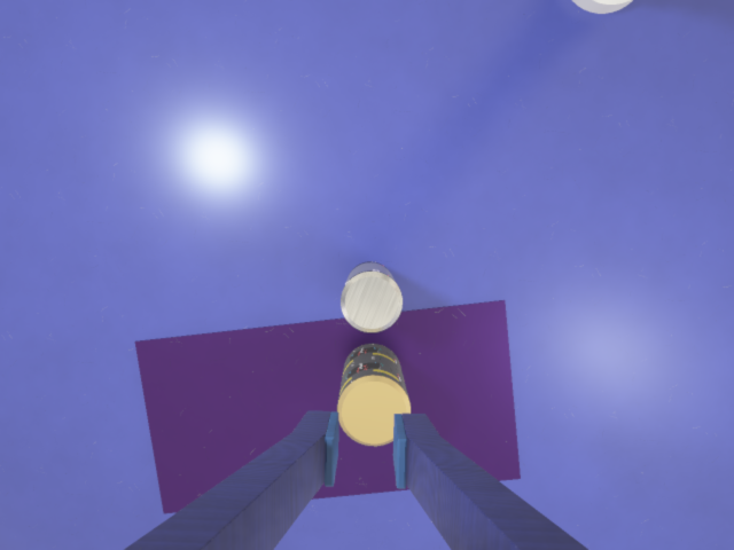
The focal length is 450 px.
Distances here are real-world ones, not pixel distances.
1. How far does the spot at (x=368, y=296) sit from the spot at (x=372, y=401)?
0.097 metres
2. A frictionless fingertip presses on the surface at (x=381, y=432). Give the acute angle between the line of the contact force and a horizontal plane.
90 deg
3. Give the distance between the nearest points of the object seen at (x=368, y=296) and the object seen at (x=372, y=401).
0.041 metres
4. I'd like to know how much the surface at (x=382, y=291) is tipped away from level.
0 deg
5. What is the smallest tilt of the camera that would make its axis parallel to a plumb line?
6 deg
